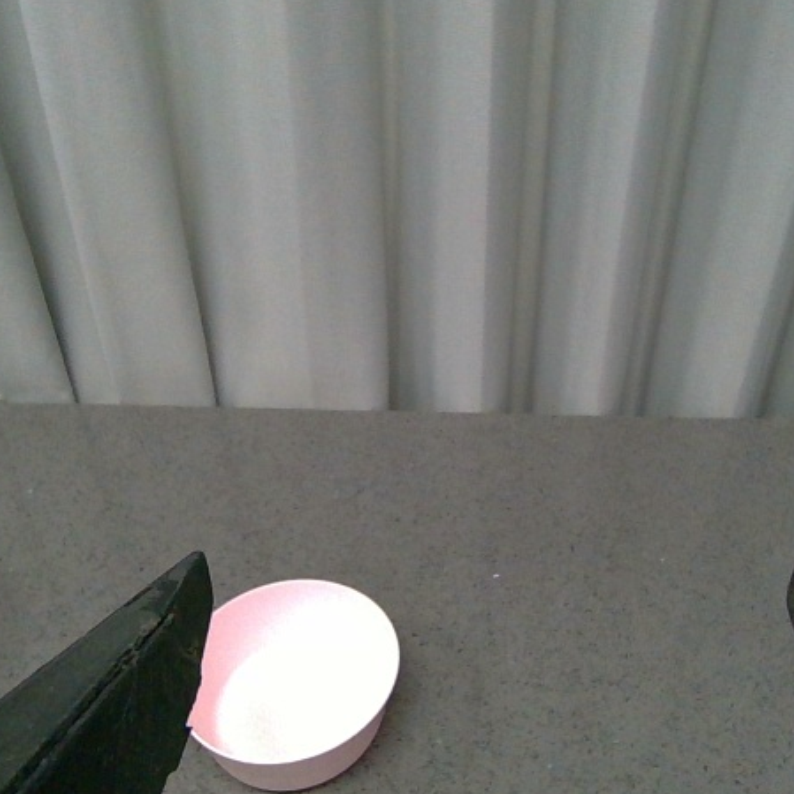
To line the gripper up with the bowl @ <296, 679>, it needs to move 3.5 in left.
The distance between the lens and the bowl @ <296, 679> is 16.9 in.
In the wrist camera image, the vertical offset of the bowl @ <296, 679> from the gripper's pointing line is 11.3 in down.
